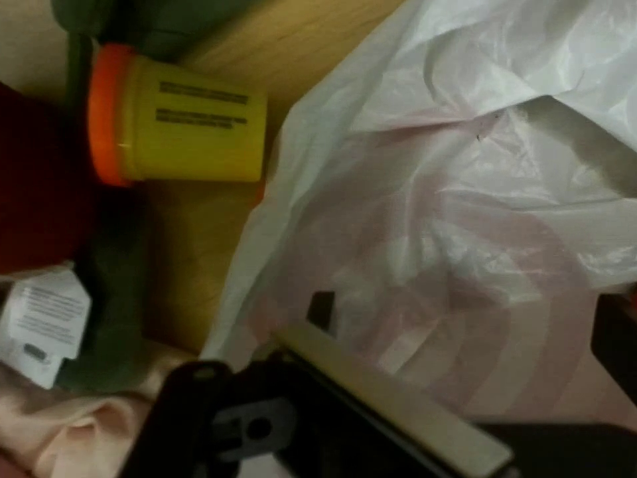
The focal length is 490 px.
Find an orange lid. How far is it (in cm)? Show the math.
Location: (115, 57)
Endpoints: (107, 183), (113, 44)
Apparent size = √((113 - 107)² + (183 - 44)²) = 139 px
Real size ≈ 4.8 cm
Depth = focal length × real size / apparent size = 490 × 4.8 / 139 = 16.9 cm
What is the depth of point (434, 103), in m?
0.18
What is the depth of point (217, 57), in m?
0.20
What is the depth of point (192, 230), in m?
0.22
